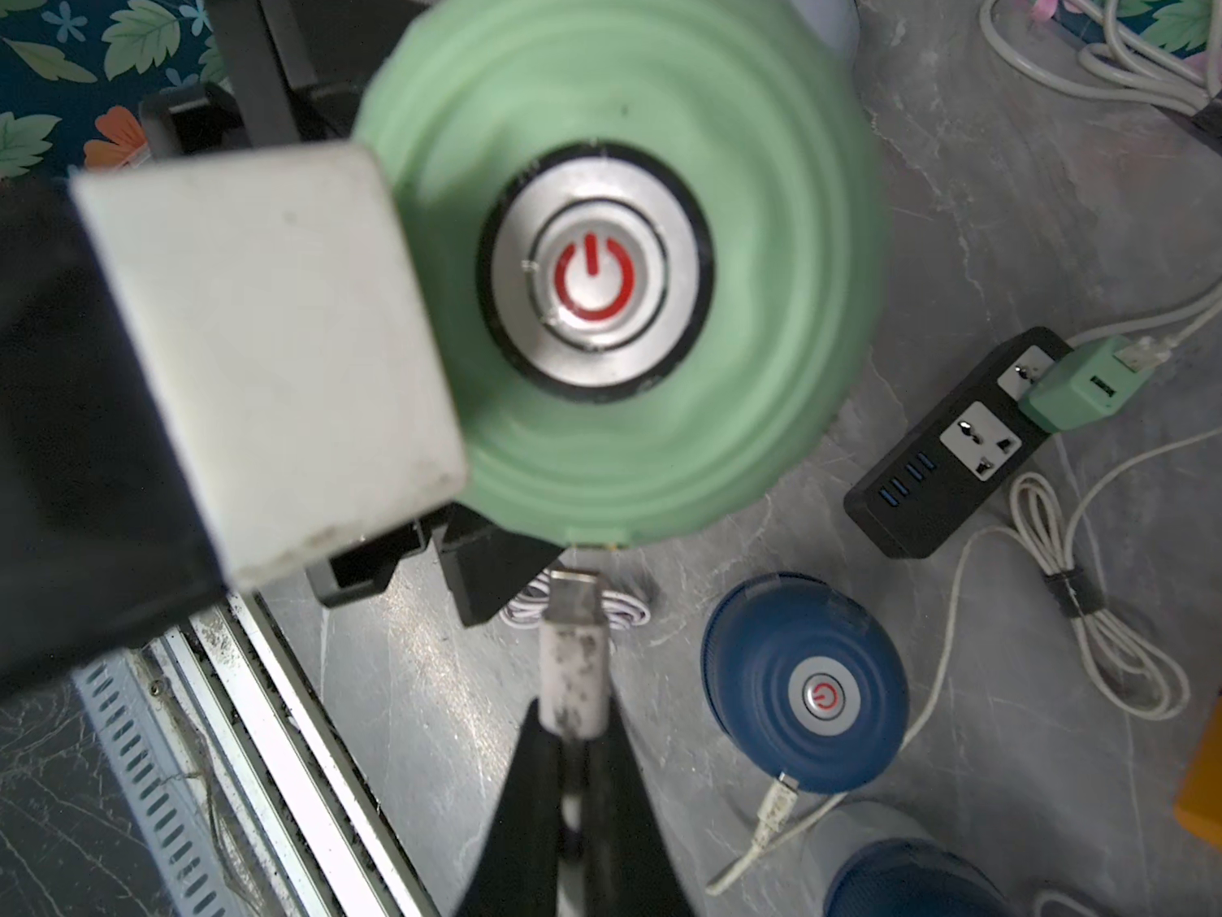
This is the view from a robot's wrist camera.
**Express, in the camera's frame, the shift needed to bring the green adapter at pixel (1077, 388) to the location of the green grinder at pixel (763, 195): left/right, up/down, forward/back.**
Left: 250 millimeters / up: 12 millimeters / back: 221 millimeters

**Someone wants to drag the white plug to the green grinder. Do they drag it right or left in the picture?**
Right

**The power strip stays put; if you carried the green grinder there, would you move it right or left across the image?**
Right

